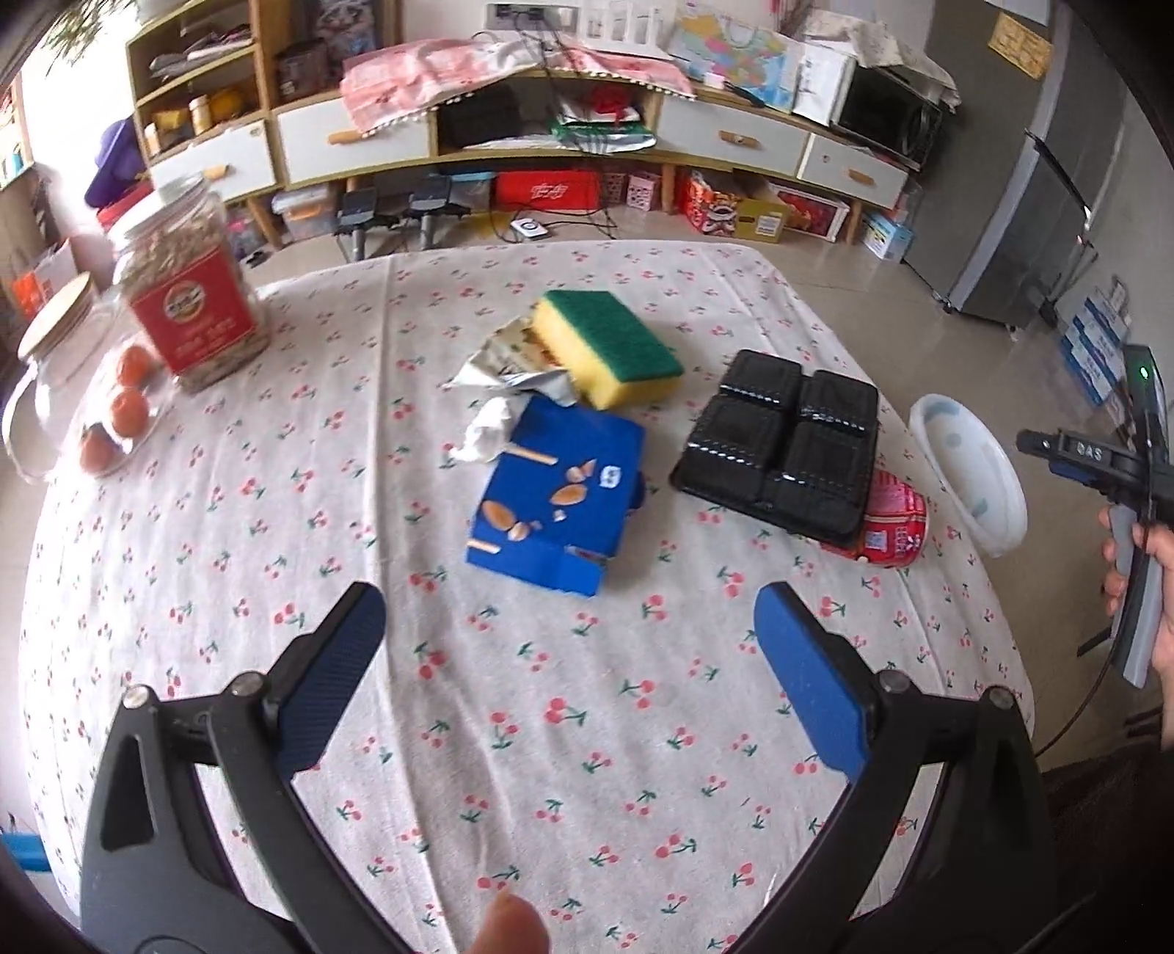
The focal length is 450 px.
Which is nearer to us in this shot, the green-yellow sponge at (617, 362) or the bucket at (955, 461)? The green-yellow sponge
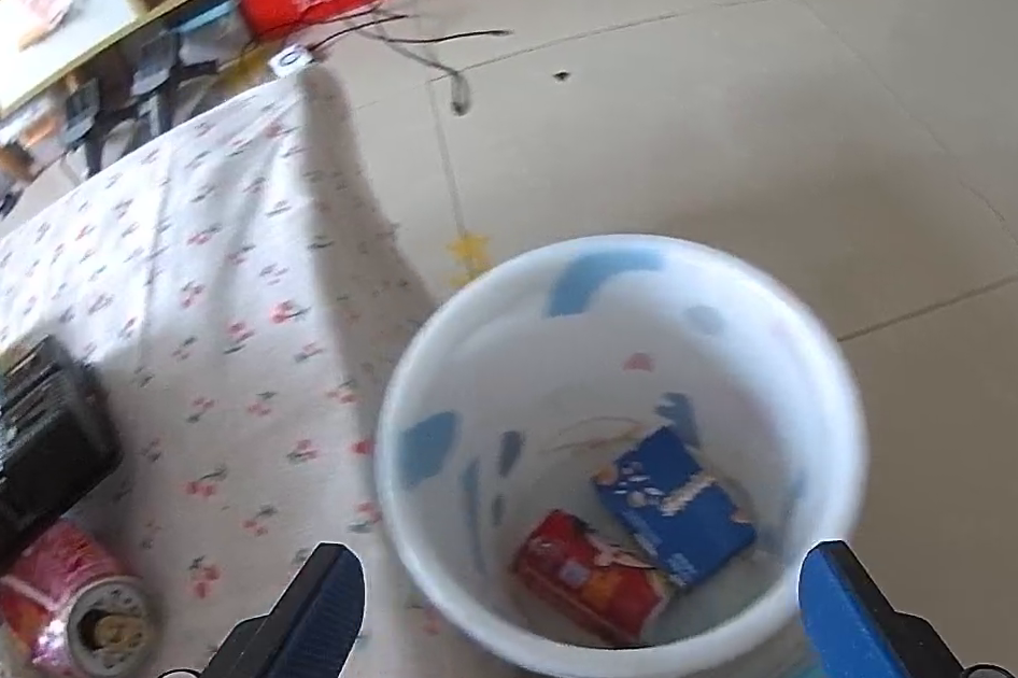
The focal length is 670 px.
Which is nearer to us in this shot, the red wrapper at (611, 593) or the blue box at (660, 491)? The red wrapper
